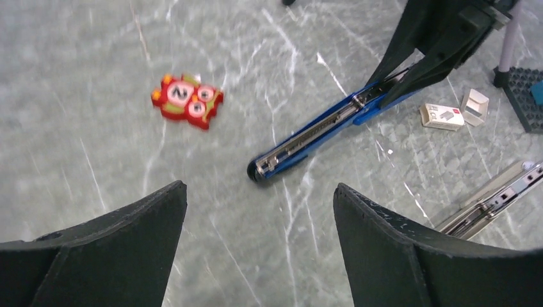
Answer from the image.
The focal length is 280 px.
**Question:** Quick check: the red owl tile wider than 120 millimeters?
**Answer:** Nope.

**Question:** Need depth of the red owl tile from the camera. (Unit: millimetres)
**Answer:** 306 millimeters.

